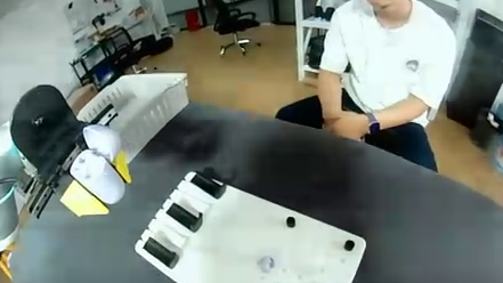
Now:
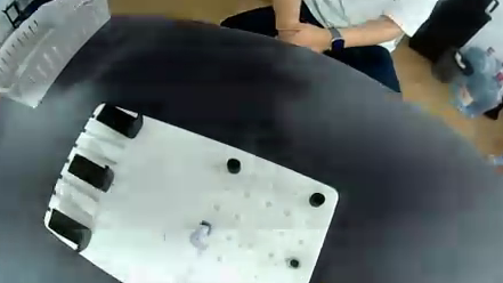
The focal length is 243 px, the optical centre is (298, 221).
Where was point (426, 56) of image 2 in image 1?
[463, 124]
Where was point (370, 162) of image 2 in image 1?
[392, 219]
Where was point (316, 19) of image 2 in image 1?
[356, 104]
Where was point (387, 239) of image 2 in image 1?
[407, 275]
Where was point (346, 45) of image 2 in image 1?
[381, 127]
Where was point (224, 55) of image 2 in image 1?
[282, 143]
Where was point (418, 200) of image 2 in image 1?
[434, 245]
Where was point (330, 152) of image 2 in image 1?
[360, 213]
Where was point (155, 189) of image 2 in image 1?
[233, 234]
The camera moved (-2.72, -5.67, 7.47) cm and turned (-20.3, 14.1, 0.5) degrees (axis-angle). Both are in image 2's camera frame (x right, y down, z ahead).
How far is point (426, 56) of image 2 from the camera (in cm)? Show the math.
Match in image 1: (463, 124)
Lens distortion: too large to triangulate
Depth ≈ 139.8 cm
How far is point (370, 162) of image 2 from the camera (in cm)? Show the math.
Match in image 1: (392, 219)
Lens distortion: too large to triangulate
Depth ≈ 24.9 cm
